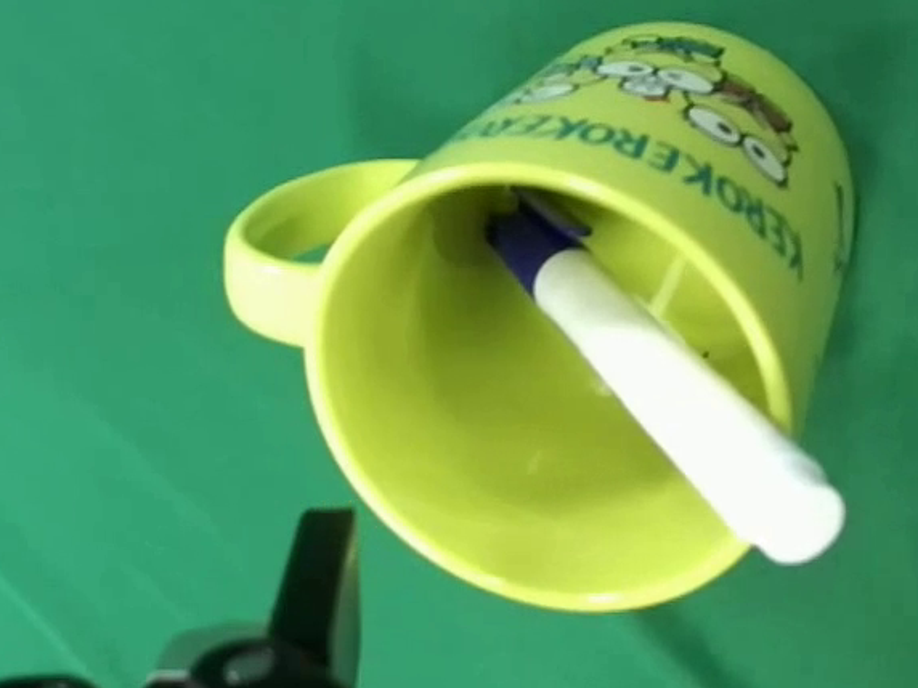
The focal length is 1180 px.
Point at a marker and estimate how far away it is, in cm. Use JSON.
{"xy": [671, 396], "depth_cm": 19.0}
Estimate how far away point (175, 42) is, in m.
0.303
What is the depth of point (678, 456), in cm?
18.6
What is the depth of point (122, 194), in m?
0.334
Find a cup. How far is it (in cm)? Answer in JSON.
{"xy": [472, 412], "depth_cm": 25.0}
